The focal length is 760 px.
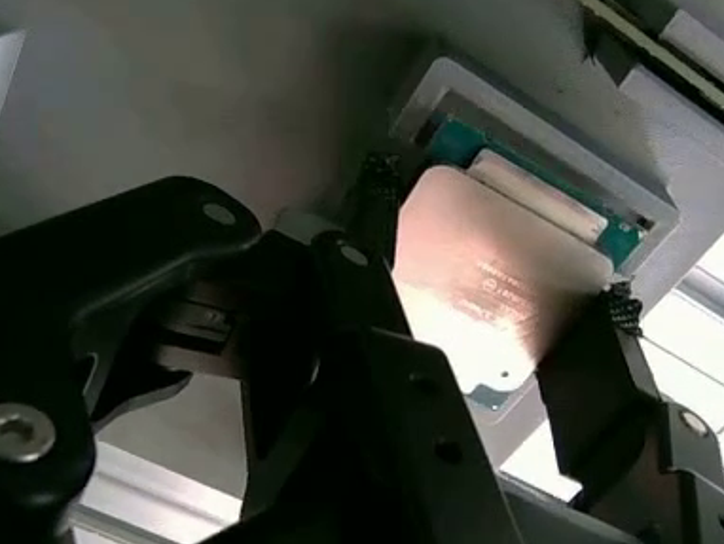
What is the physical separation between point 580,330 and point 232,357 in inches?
2.79

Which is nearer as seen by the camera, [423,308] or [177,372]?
[177,372]

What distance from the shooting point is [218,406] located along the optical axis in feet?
0.636

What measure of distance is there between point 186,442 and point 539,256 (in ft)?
0.367

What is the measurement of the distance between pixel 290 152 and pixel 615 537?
3.96 inches

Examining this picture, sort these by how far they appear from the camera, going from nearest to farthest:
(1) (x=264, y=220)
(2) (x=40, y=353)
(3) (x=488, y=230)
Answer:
1. (2) (x=40, y=353)
2. (3) (x=488, y=230)
3. (1) (x=264, y=220)

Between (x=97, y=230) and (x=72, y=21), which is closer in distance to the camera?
(x=97, y=230)

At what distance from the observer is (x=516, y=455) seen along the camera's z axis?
20.1 cm

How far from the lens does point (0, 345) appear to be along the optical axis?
7.4 cm

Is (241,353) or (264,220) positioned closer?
(241,353)

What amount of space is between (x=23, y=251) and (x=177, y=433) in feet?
0.397

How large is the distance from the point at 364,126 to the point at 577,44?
0.143 feet

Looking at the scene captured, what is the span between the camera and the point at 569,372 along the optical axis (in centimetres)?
14.3

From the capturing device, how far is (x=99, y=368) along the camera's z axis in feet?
0.305

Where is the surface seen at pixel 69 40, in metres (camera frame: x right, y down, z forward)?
(-0.055, -0.044, 0.150)

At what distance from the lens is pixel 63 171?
0.164m

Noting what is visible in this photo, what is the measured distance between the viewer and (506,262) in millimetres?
141

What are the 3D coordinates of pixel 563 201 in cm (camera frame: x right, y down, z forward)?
(3.7, -1.3, 13.7)

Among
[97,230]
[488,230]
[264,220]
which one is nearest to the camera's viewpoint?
[97,230]

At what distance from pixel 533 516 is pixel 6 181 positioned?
134mm

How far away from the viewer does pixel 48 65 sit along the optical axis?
0.501 feet

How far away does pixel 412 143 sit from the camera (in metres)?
0.139

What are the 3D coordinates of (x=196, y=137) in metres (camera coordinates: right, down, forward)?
(-0.033, -0.027, 0.157)
